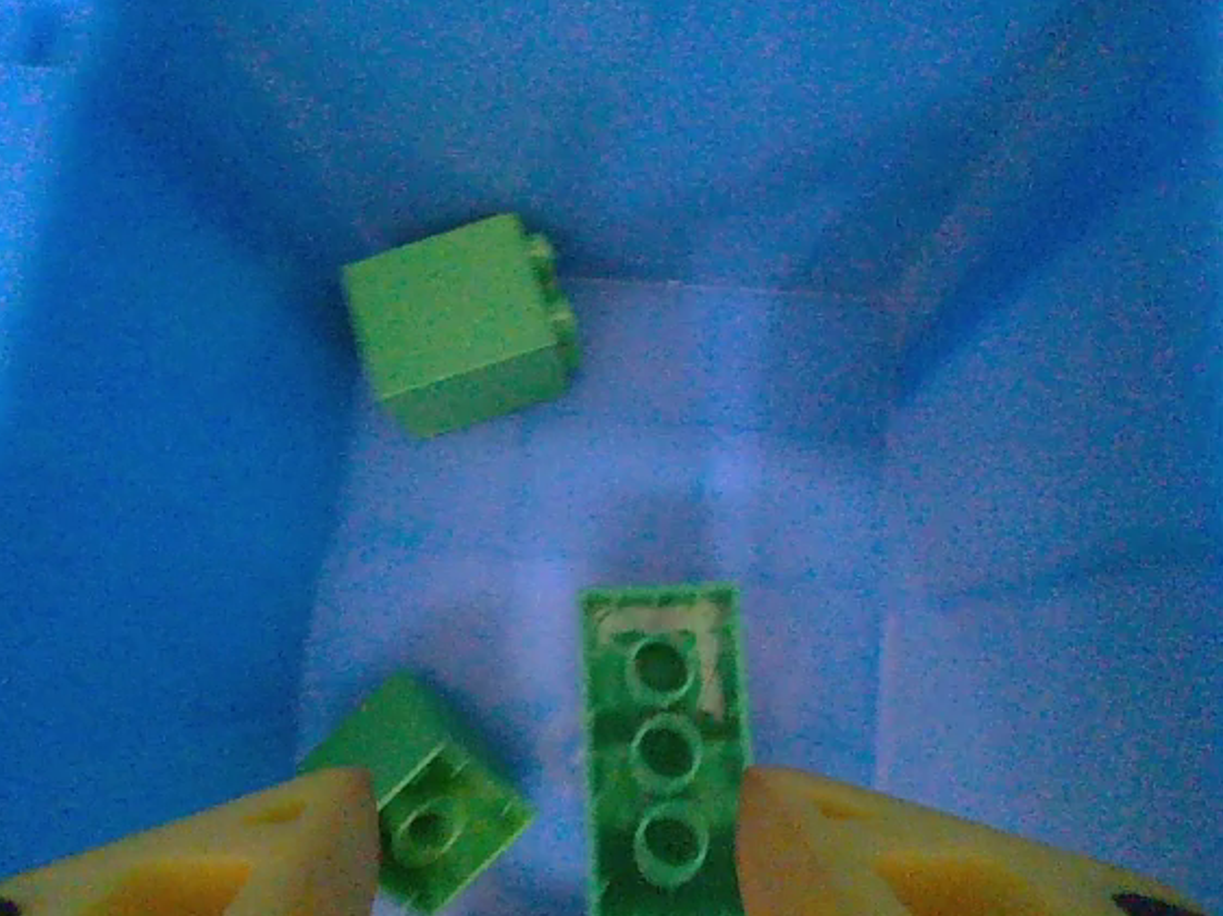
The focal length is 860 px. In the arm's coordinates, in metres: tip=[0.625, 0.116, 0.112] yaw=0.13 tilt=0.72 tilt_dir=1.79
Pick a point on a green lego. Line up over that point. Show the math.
Green lego: at (460, 312)
Spot straight below the gripper: (585, 769)
Gap right in the image ≈ -0.022 m
Gap up in the image ≈ 0.091 m
Image right, in the arm's axes = (cos(yaw), sin(yaw)) = (cos(0.13), sin(0.13)) = (0.992, 0.130)
Image up, in the arm's axes = (-sin(yaw), cos(yaw)) = (-0.130, 0.992)
Move = gap right × image right + gap up × image up = -0.022 × (0.992, 0.130) + 0.091 × (-0.130, 0.992) = (-0.034, 0.087) m
Goal = tip + move = (0.625, 0.116) + (-0.034, 0.087) = (0.591, 0.203) m
Distance to move = √((-0.034)² + 0.087²) = 0.093 m
Lined up already (within 0.02 m)? 0.093 ≥ 0.02, so no
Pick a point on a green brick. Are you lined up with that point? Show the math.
Green brick: at (449, 812)
Spot straight below the gripper: (585, 769)
Gap right in the image ≈ -0.027 m
Gap up in the image ≈ -0.008 m
Image right, in the arm's axes = (cos(yaw), sin(yaw)) = (cos(0.13), sin(0.13)) = (0.992, 0.130)
Image up, in the arm's axes = (-sin(yaw), cos(yaw)) = (-0.130, 0.992)
Move = gap right × image right + gap up × image up = -0.027 × (0.992, 0.130) + (-0.008) × (-0.130, 0.992) = (-0.026, -0.011) m
Goal = tip + move = (0.625, 0.116) + (-0.026, -0.011) = (0.599, 0.105) m
Distance to move = √((-0.026)² + (-0.011)²) = 0.028 m
Lined up (within 0.02 m)? 0.028 ≥ 0.02, so no
